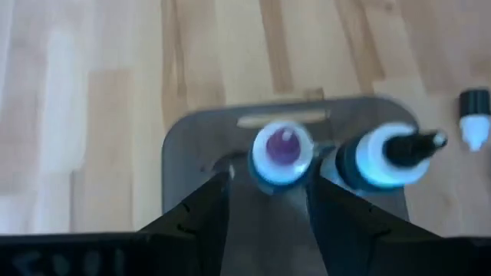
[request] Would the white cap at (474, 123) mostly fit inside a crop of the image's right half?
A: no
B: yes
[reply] B
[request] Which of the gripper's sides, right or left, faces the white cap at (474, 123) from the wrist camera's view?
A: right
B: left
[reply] A
